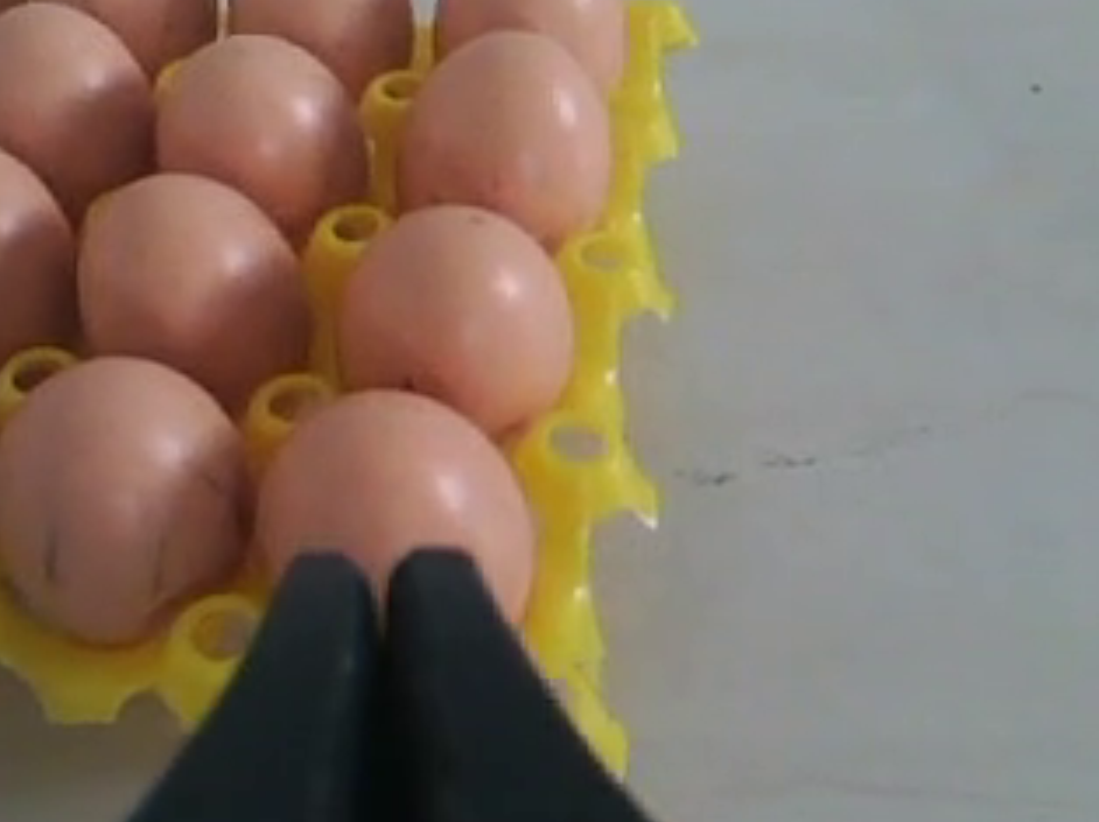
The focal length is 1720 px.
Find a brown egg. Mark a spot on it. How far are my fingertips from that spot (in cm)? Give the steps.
Where the fingertips would meet: at (386, 676), depth ≈ 12.0 cm
Brown egg: at (113, 480), depth ≈ 27.0 cm
Forward = object depth − fingertip depth = 27.0 − 12.0 = 15.0 cm
Right of the fingertips ≈ -4.3 cm
Down from the fingertips ≈ 0.9 cm
Total distance = √(forward² + right² + down²) = √(15.0² + (-4.3)² + 0.9²) = 15.6 cm
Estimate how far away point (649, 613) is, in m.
0.320
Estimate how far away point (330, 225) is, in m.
0.340
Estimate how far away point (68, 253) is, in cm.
33.3
